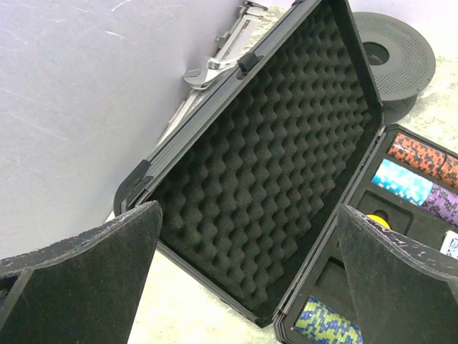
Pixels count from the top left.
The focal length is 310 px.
If the gripper moves 6 centimetres in the direction it points, is it still short of the lid at pixel 245,177, or not? Write 1 for yes and 0 for no.
1

Does reaching the lid at pixel 245,177 mean moving the hand left or right?
Left.

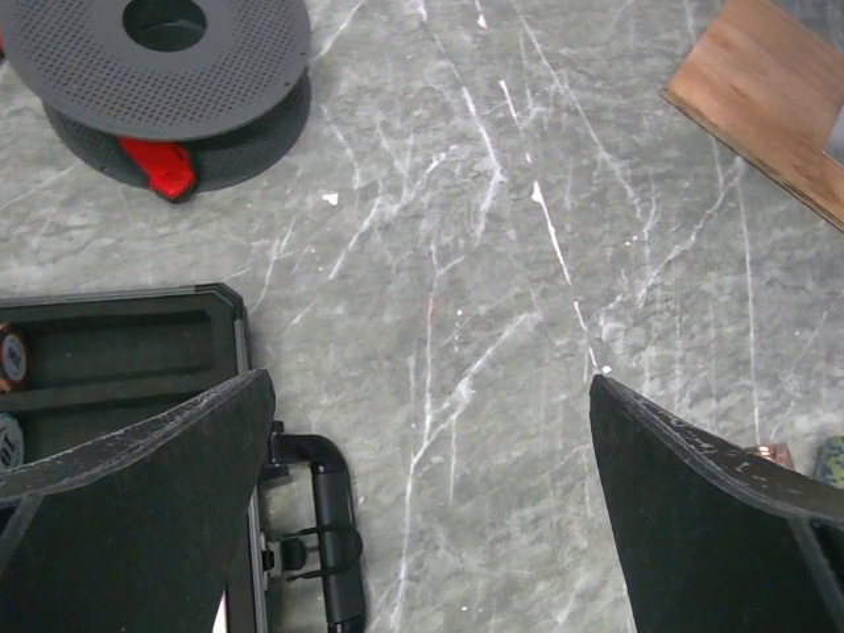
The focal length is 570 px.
If the gripper moves 60 centimetres in the direction it points, is it still short of the black perforated spool at pixel 230,157, or not? Write 1 for yes and 0 for no.
0

Does reaching the black perforated spool at pixel 230,157 mean moving the hand left or right?
Left.

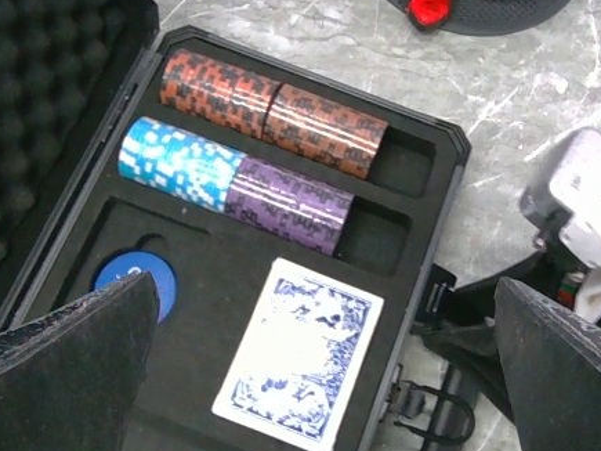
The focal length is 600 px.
If the gripper moves 3 centimetres in the direction it points, is it still short of the blue-backed card deck at pixel 286,389, or not? Write 1 for yes and 0 for no.
1

Does reaching the blue-backed card deck at pixel 286,389 mean moving the hand left or right?
Left.

